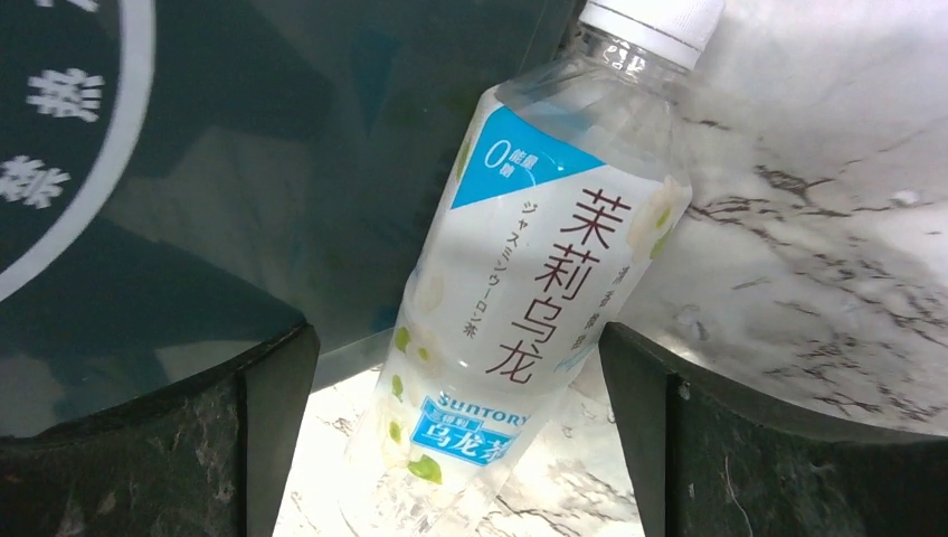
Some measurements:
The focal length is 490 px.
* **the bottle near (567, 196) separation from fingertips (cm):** 5.9
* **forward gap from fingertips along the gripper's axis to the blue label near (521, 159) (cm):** 1.1
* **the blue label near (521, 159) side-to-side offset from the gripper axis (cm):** right: 1.7
